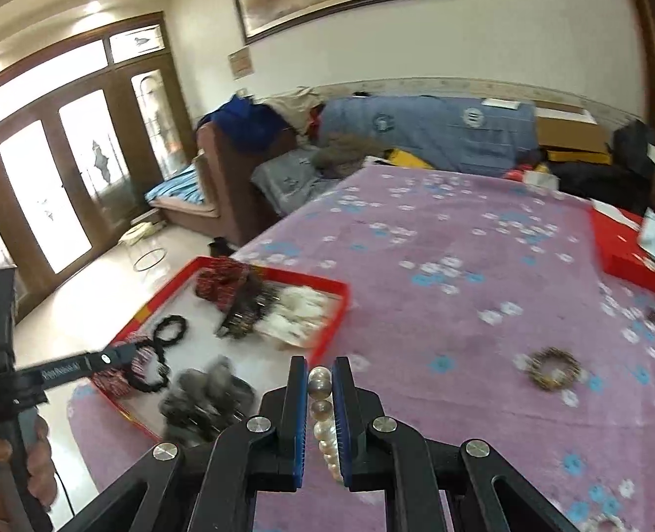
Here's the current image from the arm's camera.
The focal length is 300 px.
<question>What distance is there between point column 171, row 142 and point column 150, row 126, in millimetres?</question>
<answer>362 millimetres</answer>
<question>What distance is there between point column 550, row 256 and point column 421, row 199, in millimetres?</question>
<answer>288 millimetres</answer>
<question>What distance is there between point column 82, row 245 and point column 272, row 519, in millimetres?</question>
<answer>3572 millimetres</answer>
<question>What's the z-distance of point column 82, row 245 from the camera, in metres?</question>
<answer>2.529 metres</answer>
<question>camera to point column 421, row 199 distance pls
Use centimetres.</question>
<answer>59.5 centimetres</answer>
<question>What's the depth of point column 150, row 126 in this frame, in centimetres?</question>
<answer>287.8 centimetres</answer>
